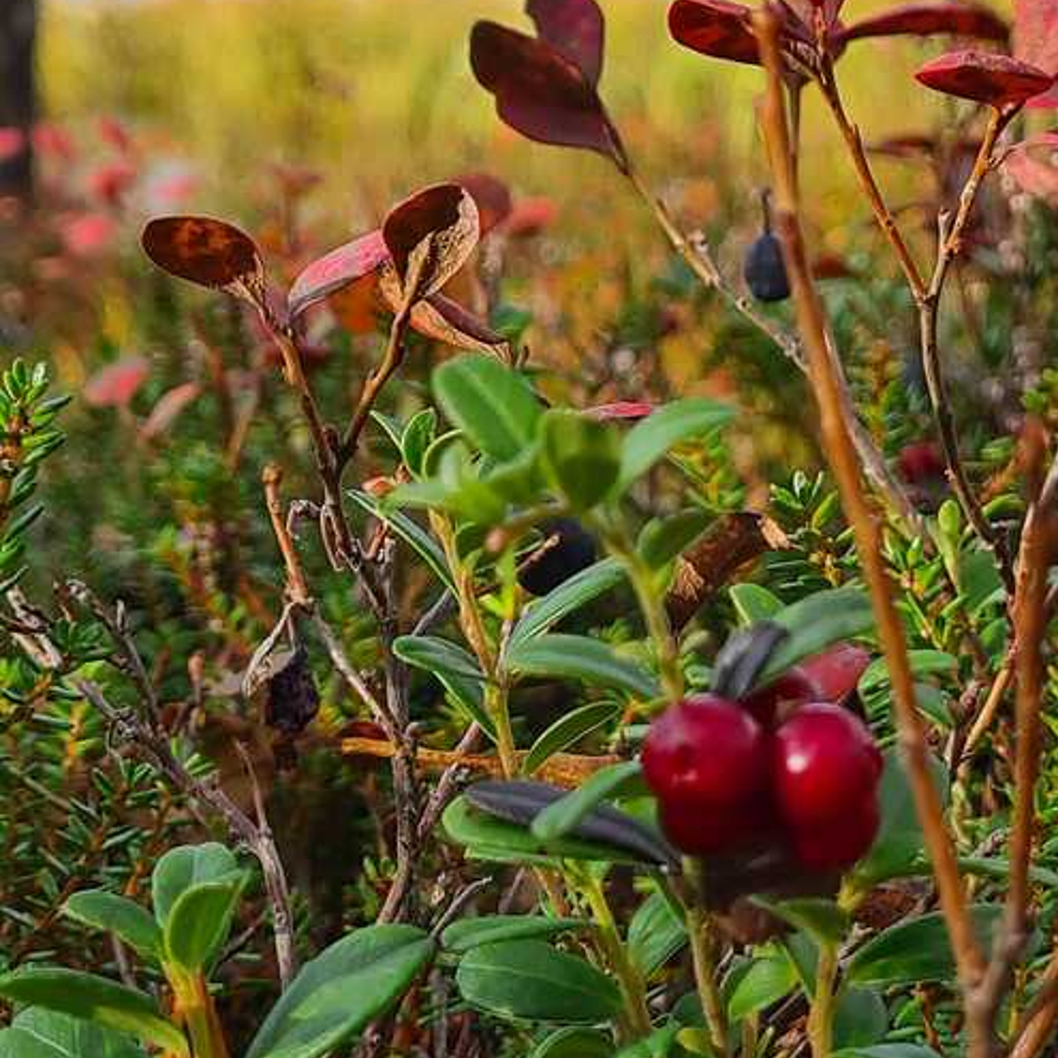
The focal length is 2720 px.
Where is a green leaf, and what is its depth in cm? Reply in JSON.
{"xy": [332, 1005], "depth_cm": 19.5}
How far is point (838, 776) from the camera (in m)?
0.169
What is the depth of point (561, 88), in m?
0.246
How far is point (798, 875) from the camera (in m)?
0.174
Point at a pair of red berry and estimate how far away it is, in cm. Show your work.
Position in the image: (766, 774)
Opposite edges: (644, 757), (877, 789)
Apparent span = √((877 − 644)² + (789 − 757)²) = 235 px
Actual span ≈ 1.5 cm
Depth = focal length × actual span ÷ apparent span = 2720 × 1.5 ÷ 235 = 17.4 cm
